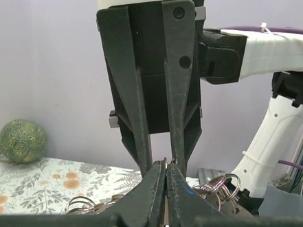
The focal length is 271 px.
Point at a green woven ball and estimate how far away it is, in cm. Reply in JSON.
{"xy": [21, 140], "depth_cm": 68.7}
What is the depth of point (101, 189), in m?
0.70
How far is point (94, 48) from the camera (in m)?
0.71
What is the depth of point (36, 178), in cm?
70.0
